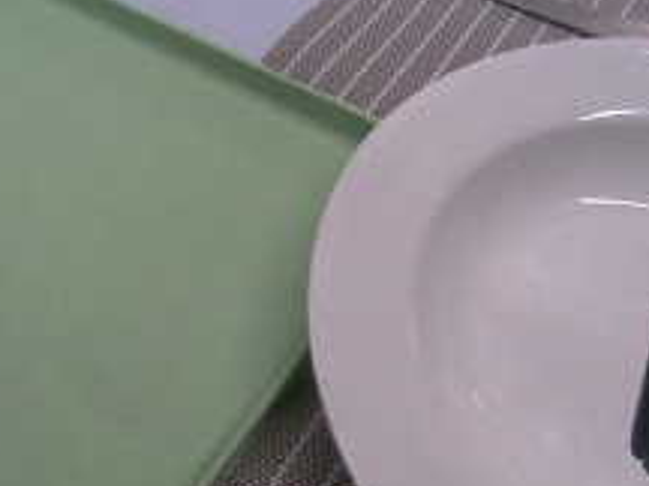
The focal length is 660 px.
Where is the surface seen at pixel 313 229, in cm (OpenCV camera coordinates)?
(-0.4, -0.4, 23.3)

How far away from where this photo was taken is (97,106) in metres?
0.260

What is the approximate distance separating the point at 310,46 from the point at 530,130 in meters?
0.105

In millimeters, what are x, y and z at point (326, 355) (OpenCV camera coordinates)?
(0, 30, 176)

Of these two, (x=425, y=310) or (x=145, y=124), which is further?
(x=145, y=124)

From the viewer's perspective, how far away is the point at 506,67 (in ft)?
0.763

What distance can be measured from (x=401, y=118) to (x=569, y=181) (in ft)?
0.203

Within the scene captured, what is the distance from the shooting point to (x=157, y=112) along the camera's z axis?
260 millimetres

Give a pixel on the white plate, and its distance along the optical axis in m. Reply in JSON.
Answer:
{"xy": [575, 301], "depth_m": 0.214}

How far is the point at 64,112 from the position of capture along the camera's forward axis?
257 mm

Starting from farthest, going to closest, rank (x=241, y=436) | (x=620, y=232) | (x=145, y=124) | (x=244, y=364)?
1. (x=145, y=124)
2. (x=620, y=232)
3. (x=244, y=364)
4. (x=241, y=436)

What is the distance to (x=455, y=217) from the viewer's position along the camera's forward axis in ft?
0.701

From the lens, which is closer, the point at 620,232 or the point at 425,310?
the point at 425,310

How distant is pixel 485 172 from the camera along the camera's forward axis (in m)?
0.220

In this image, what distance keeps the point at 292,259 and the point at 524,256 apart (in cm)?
7.6

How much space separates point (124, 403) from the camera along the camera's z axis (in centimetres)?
19.3

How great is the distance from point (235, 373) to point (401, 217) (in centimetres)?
7.0

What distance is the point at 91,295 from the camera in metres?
0.213
